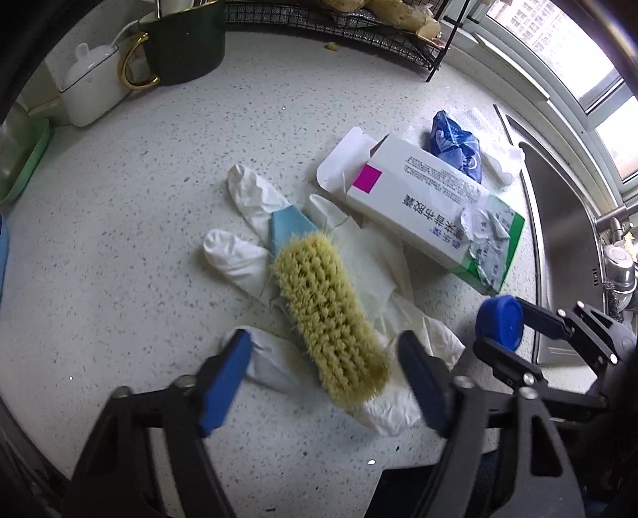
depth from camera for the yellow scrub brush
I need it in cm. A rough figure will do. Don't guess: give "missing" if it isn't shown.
around 11 cm
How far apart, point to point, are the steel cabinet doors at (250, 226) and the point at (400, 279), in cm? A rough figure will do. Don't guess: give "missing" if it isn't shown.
missing
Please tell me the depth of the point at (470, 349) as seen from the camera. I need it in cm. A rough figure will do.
around 15 cm
